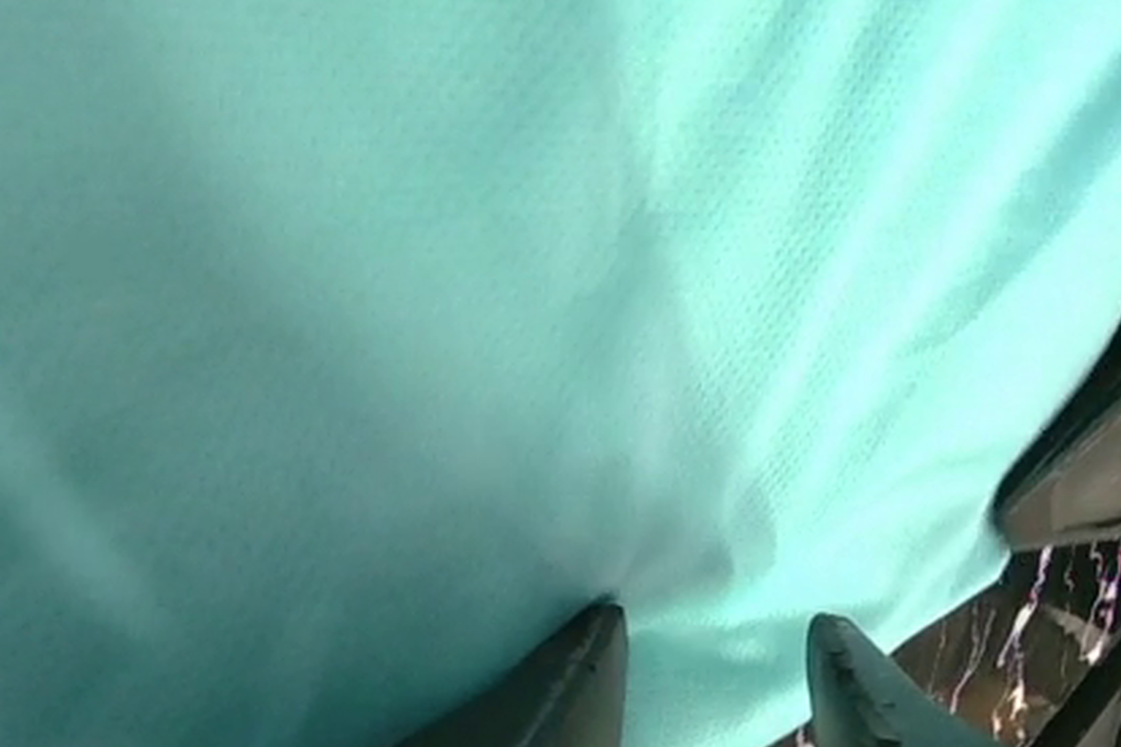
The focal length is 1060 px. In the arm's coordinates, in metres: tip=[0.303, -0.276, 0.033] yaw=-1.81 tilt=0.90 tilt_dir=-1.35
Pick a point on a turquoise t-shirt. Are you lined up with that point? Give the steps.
Turquoise t-shirt: pixel (396, 253)
Spot straight below the gripper: (646, 608)
Gap right in the picture ~ -0.035 m
Gap up in the picture ~ 0.060 m
Picture right, in the arm's axes = (cos(yaw), sin(yaw)) = (cos(-1.81), sin(-1.81)) = (-0.237, -0.972)
Picture up, in the arm's axes = (-sin(yaw), cos(yaw)) = (0.972, -0.237)
Move = gap right * picture right + gap up * picture up = -0.035 * (-0.237, -0.972) + 0.060 * (0.972, -0.237) = (0.067, 0.020) m
New position = tip + move = (0.303, -0.276) + (0.067, 0.020) = (0.370, -0.256) m
Distance to move = sqrt(0.067**2 + 0.020**2) = 0.070 m
Lined up (within 0.02 m)? 0.070 >= 0.02, so no
